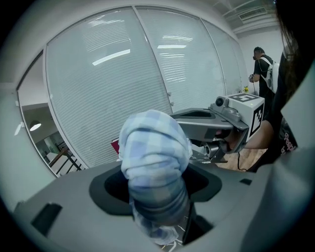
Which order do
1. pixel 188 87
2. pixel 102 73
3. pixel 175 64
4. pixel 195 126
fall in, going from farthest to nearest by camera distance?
pixel 188 87
pixel 175 64
pixel 102 73
pixel 195 126

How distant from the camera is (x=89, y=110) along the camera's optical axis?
479mm

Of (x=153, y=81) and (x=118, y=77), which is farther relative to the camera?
(x=153, y=81)

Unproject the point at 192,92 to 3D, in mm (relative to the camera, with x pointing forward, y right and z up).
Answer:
(717, 369, 364)

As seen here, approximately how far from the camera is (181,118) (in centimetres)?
12.0

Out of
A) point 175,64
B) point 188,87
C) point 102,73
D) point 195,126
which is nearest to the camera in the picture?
point 195,126

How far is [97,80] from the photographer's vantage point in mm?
440

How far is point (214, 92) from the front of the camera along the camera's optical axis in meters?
0.82

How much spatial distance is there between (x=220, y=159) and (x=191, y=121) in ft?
0.45

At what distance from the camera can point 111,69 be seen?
451 mm

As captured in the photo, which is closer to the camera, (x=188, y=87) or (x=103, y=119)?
(x=103, y=119)

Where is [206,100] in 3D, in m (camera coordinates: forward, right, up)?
(0.810, 0.602, 0.311)

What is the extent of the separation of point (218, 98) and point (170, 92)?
1.834 ft

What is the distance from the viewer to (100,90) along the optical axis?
47.1cm

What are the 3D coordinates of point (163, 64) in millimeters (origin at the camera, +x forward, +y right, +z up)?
(555, 56, 555)

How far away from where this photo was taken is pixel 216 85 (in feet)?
2.64

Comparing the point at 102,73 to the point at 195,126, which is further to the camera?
the point at 102,73

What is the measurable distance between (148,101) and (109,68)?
41.7 centimetres

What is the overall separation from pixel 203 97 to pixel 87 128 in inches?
48.95

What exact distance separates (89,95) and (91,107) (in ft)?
0.32

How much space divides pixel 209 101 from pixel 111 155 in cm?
128.6

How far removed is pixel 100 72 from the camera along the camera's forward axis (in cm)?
42.5

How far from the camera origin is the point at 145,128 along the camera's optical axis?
0.06 m
